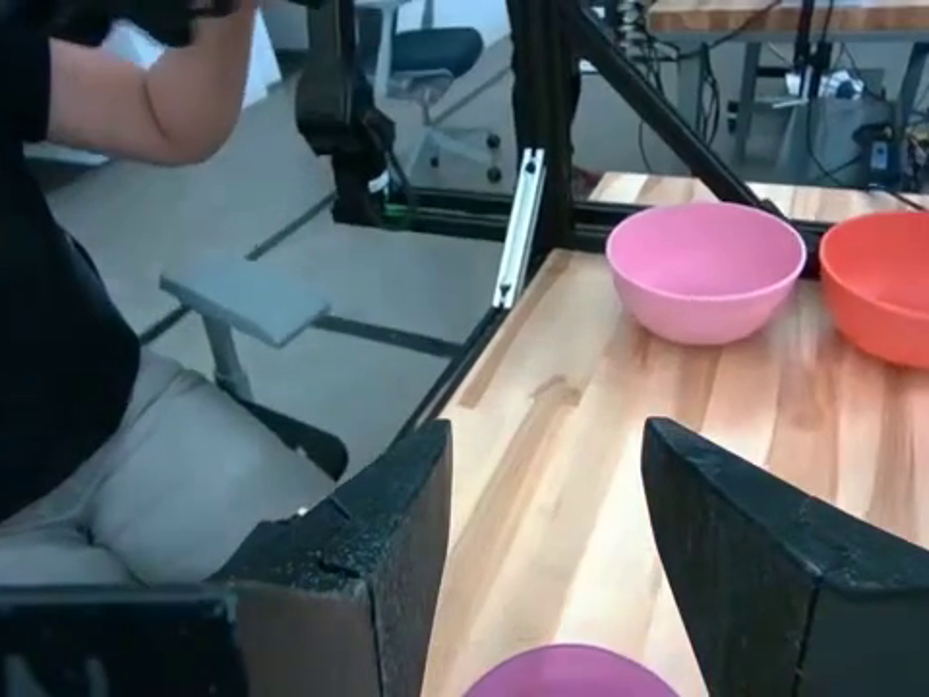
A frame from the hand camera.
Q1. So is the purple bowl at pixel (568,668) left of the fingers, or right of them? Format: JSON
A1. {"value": "right"}

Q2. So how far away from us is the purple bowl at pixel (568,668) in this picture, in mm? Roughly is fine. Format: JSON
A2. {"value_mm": 299}

